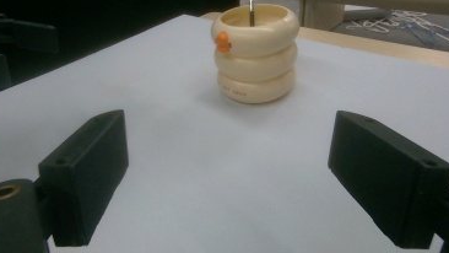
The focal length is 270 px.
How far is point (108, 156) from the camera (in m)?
0.080
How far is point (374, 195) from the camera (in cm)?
7.9
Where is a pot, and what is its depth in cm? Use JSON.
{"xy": [257, 53], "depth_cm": 29.1}
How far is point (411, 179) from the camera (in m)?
0.066
